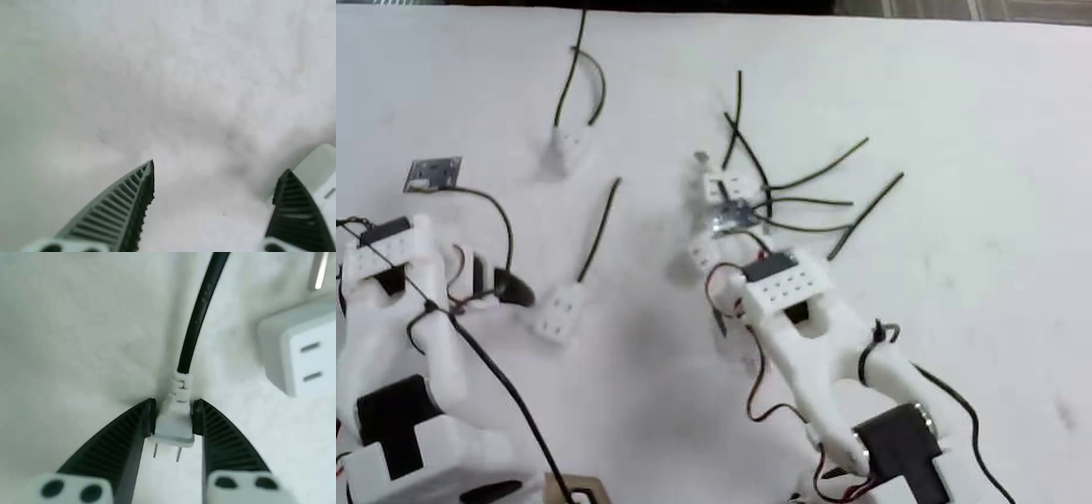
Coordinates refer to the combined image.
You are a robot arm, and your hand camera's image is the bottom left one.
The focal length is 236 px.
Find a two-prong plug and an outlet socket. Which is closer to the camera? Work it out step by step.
Two-prong plug: at (176, 425), depth ≈ 12.0 cm
Outlet socket: at (300, 354), depth ≈ 8.4 cm
Compare the depths: 8.4 < 12.0
Answer: outlet socket
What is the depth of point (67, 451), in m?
0.136
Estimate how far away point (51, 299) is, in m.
0.098
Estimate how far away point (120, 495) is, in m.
0.079
